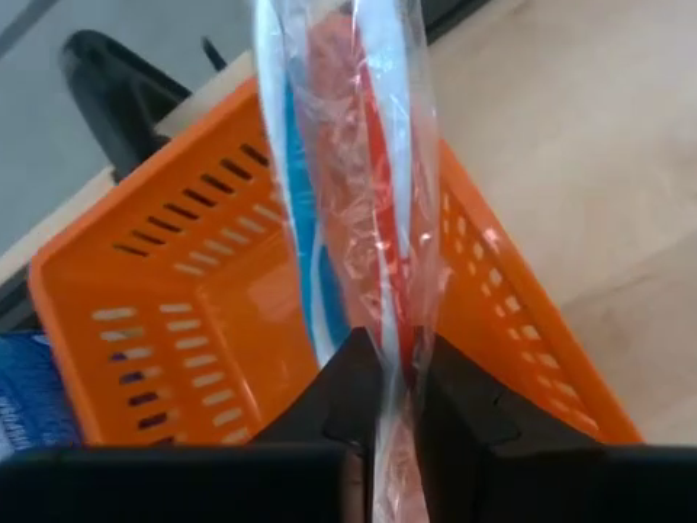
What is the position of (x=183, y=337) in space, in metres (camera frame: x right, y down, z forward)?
(-0.055, 0.025, 0.156)

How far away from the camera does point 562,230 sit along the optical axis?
13.7cm

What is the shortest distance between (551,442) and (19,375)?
0.138 metres

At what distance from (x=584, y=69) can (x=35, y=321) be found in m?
0.213

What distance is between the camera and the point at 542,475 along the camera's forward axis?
0.144ft

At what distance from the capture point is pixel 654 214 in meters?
0.130

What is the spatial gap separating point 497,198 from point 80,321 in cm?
12.6

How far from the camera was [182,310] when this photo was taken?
161 millimetres

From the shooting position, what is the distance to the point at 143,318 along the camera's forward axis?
0.147m

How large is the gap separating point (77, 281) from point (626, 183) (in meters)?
0.159

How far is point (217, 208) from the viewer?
14.0 centimetres

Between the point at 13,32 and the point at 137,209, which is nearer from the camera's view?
the point at 137,209

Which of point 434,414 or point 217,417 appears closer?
point 434,414

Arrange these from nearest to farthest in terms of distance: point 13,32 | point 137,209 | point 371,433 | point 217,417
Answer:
point 371,433, point 137,209, point 217,417, point 13,32

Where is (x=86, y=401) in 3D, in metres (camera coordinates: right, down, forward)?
(-0.068, 0.036, 0.122)

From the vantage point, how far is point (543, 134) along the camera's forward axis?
14.1 centimetres

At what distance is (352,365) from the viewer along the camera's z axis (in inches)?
3.24

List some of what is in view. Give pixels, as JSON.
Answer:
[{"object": "clear wrapper", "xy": [359, 160]}]
